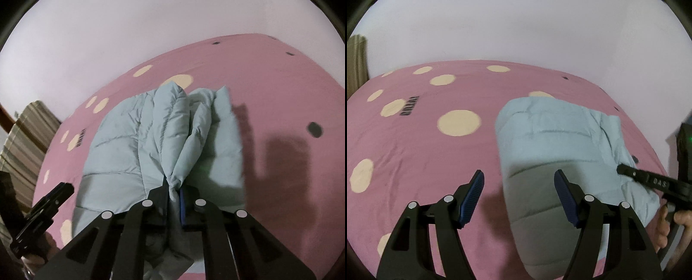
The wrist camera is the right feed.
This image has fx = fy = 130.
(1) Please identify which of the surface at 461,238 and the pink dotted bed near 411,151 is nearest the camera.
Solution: The surface at 461,238, it seems.
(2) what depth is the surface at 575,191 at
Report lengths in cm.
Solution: Close to 8.1 centimeters.
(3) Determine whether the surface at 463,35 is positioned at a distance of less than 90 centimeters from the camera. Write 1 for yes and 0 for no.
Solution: 1
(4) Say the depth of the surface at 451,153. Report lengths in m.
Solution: I'd say 0.226 meters.
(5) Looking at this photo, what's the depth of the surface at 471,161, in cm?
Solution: The surface at 471,161 sits about 22.5 centimeters away.
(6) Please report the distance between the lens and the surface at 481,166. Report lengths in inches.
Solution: About 8.8 inches from the camera.
